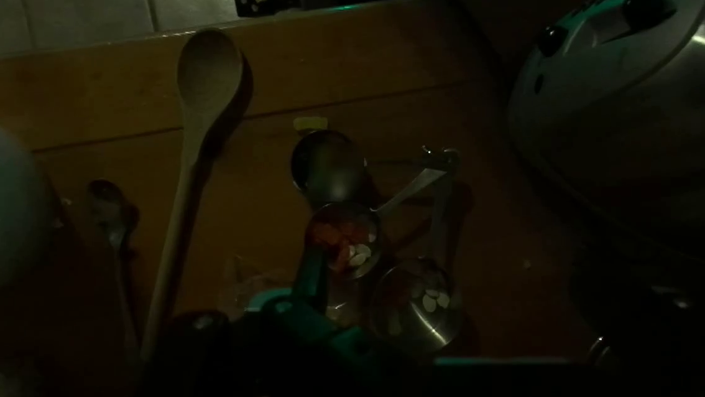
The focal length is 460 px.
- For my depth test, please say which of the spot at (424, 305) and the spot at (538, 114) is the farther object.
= spot at (424, 305)
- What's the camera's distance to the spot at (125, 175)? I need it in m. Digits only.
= 0.411
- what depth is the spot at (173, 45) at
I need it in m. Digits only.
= 0.408
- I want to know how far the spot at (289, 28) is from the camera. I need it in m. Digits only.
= 0.414
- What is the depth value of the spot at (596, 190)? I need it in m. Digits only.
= 0.375
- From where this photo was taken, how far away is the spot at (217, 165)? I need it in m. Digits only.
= 0.417
